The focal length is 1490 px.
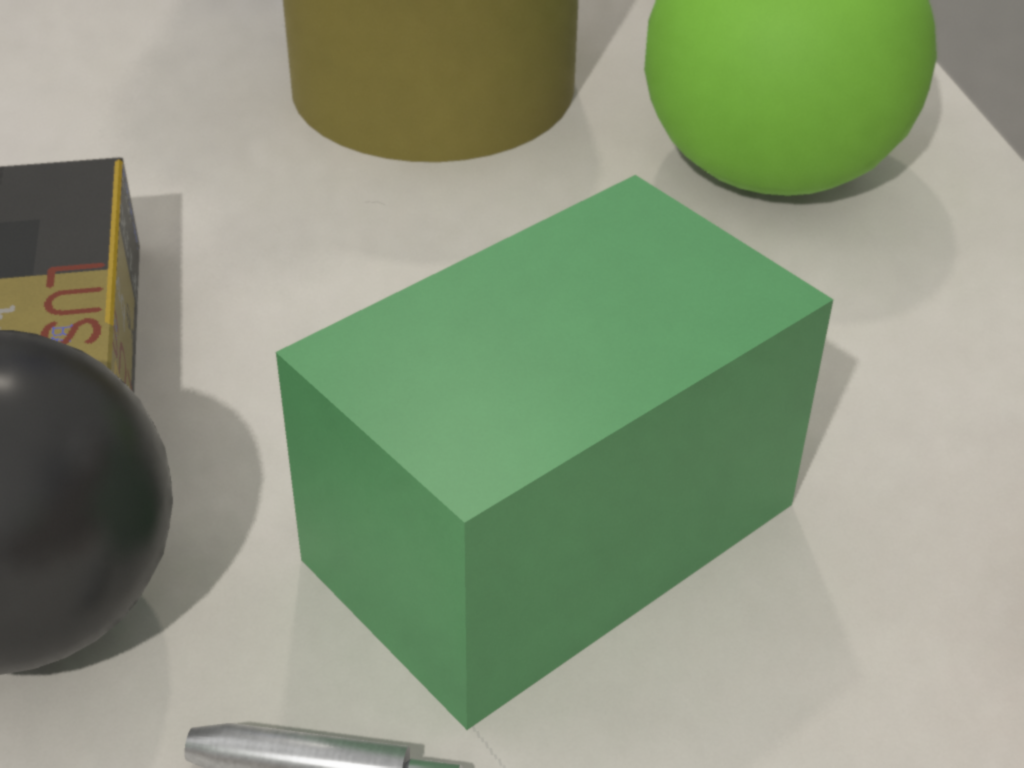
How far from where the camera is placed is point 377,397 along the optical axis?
27.4 cm

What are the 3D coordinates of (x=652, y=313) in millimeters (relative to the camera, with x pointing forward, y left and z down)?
(294, -28, -14)

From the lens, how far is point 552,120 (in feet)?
1.486

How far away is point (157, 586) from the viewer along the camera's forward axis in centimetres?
31.7

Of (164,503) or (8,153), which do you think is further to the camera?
(8,153)

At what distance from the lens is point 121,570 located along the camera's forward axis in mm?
276

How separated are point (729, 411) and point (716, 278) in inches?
1.11

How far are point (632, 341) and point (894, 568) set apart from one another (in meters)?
0.086

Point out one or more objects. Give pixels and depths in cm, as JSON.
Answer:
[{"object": "block", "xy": [548, 436], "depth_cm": 26.7}]

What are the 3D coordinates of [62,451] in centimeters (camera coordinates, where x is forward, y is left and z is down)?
(26.5, 8.0, 1.2)

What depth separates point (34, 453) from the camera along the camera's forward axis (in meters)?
0.262

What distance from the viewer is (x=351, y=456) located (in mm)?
277

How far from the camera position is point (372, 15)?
1.345ft

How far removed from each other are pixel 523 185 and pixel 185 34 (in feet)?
0.464

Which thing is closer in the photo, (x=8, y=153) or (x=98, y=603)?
(x=98, y=603)

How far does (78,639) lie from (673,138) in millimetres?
221

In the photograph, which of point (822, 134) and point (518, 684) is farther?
point (822, 134)

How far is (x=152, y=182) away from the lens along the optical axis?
43.0 centimetres
